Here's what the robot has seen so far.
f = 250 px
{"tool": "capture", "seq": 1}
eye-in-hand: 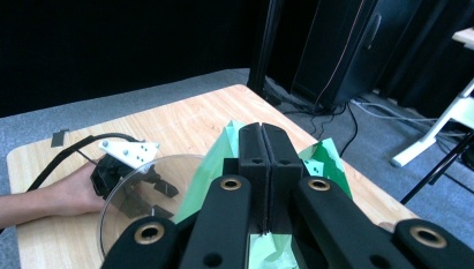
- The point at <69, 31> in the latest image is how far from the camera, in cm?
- 107.5 centimetres
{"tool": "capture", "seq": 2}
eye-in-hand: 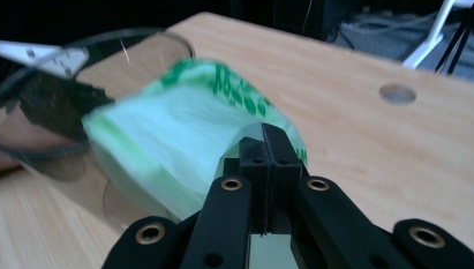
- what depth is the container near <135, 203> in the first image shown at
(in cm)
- 30.9 centimetres
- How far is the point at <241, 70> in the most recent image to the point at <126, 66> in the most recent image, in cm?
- 24.5 centimetres
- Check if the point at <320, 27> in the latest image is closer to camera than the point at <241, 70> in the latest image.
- no
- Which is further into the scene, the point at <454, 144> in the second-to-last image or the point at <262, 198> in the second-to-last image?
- the point at <454, 144> in the second-to-last image
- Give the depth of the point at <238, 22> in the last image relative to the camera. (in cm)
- 63.6 centimetres
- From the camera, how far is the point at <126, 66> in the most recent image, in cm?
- 27.1 centimetres
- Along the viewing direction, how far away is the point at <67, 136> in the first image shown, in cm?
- 53.6 centimetres
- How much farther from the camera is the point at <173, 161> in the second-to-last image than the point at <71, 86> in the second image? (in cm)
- 7.4 centimetres
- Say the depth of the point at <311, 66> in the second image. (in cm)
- 45.8 centimetres
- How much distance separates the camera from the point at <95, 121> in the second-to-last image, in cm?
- 132.2 centimetres
